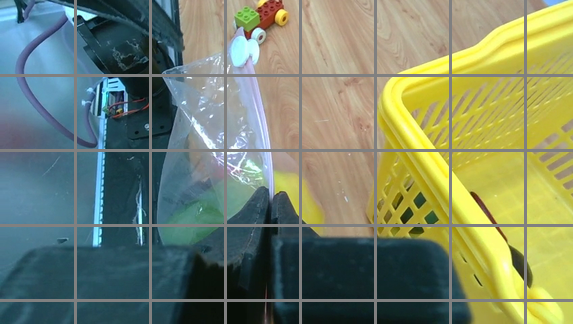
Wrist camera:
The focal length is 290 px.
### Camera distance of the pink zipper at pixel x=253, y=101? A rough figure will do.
That's 6 inches.

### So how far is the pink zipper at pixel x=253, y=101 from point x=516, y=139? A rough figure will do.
Approximately 16 inches.

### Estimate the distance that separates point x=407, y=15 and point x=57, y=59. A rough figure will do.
They're about 26 inches apart.

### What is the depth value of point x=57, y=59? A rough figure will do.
I'd estimate 21 inches.

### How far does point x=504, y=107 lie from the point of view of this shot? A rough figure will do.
It's 11 inches away.

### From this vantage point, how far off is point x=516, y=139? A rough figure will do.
16 inches from the camera.

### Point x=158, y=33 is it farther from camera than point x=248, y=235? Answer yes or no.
yes

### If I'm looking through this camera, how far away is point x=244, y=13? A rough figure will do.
About 20 inches.

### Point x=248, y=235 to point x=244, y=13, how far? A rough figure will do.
20 inches or so.

